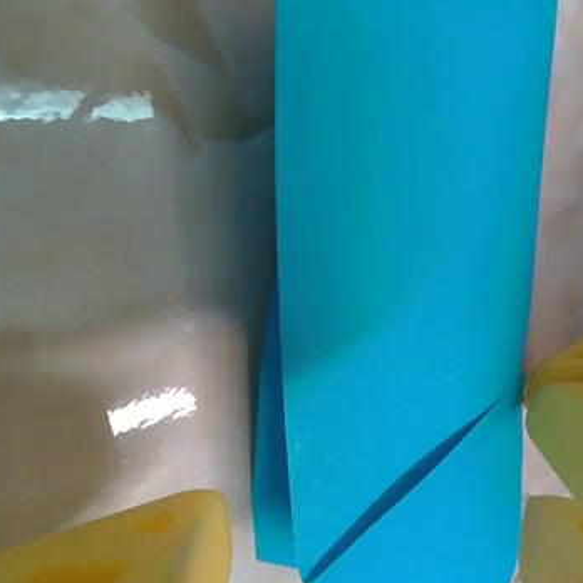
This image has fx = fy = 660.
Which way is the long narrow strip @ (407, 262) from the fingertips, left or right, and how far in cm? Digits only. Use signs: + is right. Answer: 0.5
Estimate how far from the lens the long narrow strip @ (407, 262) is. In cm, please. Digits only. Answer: 11.2
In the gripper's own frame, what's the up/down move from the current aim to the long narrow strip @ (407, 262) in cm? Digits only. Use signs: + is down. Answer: -2.6
